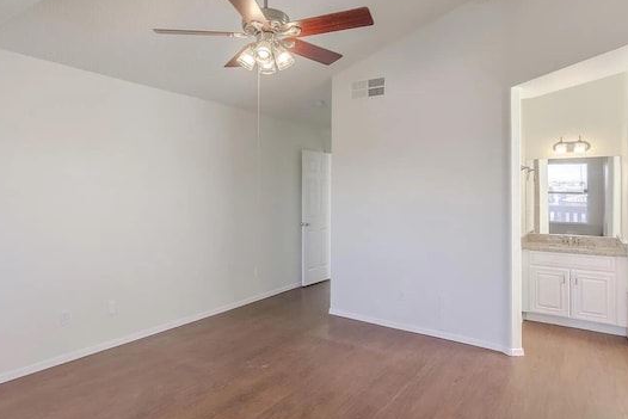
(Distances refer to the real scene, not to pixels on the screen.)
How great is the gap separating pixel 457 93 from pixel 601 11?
1.28 m

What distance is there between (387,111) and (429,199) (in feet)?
3.55

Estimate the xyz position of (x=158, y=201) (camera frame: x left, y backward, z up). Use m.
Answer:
(1.68, -4.28, 0.09)

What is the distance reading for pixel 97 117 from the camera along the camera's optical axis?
12.1 ft

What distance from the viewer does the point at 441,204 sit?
13.7 ft

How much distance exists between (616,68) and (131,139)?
4161 mm

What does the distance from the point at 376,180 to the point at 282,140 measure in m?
1.98

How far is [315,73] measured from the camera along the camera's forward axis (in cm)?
469

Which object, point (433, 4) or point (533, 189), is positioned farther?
point (533, 189)

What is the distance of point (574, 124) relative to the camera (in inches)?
184

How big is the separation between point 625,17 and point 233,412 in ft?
11.8

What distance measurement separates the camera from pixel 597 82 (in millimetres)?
4531

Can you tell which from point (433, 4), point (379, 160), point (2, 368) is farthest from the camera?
point (379, 160)

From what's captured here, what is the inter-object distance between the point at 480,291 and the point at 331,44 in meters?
2.81

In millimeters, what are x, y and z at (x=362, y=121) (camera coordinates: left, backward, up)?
(-542, -4701, 1006)

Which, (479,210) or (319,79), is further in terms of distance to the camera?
(319,79)

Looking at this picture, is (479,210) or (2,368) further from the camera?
(479,210)

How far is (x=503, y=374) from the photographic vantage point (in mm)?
3338

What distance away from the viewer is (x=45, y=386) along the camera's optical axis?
2.98 m

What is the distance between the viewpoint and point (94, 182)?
366cm

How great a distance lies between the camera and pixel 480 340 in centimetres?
394

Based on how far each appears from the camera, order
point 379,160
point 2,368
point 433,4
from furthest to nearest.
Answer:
point 379,160, point 433,4, point 2,368

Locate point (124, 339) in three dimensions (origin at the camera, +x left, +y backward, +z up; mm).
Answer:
(1897, -3922, -1302)
